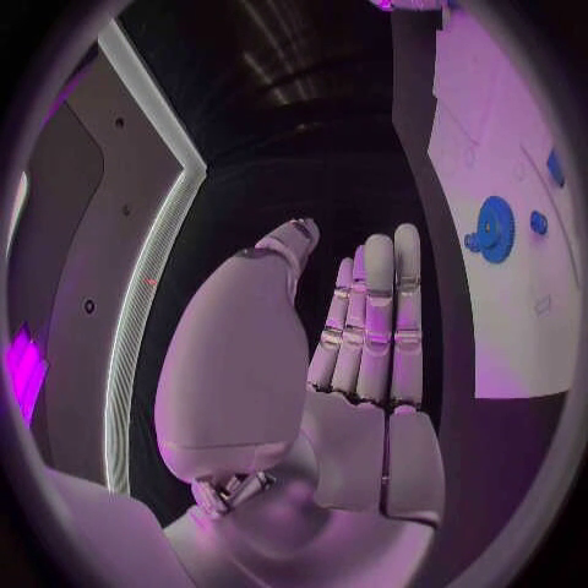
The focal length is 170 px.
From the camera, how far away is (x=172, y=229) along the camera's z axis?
1.168 metres

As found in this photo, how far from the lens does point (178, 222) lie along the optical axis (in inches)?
47.97

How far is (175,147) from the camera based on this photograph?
1130 millimetres

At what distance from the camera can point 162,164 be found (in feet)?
3.408

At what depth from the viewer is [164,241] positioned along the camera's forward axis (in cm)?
111.5

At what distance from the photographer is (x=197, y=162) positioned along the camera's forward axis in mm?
1364

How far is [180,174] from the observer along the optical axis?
1.207 meters
